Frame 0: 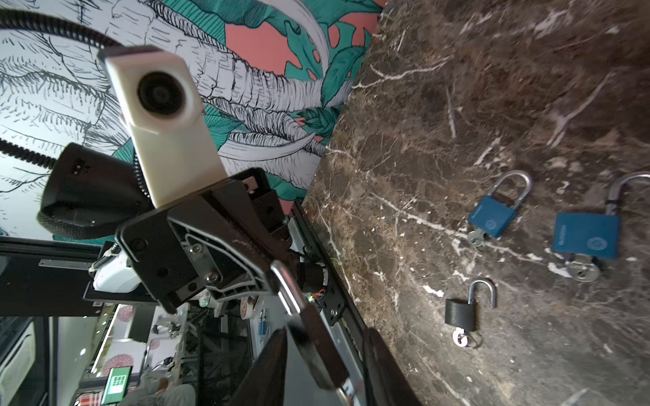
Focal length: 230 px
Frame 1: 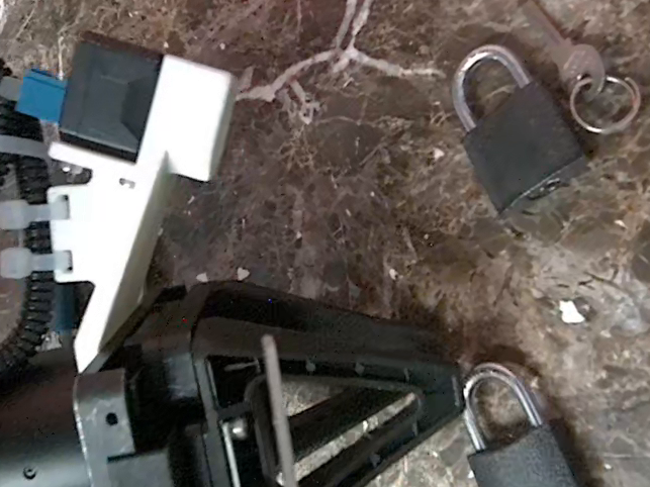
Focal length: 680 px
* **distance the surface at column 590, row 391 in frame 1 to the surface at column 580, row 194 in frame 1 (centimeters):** 5.5
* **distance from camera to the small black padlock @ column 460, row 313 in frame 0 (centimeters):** 27.1
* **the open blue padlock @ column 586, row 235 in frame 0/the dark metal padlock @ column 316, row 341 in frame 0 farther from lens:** open blue padlock
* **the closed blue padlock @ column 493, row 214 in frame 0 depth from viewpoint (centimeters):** 26.2
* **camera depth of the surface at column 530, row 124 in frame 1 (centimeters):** 20.7
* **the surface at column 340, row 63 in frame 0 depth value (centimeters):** 62.9
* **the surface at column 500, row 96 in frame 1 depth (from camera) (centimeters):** 22.6
